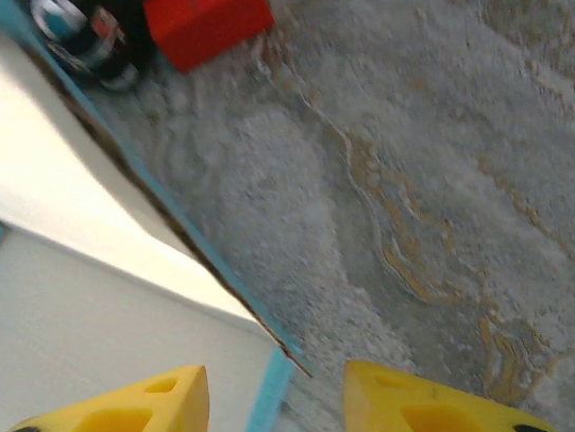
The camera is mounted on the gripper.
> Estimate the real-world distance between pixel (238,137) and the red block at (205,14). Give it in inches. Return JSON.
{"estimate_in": 2.5}
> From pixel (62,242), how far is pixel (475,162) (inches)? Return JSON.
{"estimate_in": 8.2}
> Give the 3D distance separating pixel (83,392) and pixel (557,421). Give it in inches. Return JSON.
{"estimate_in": 7.6}
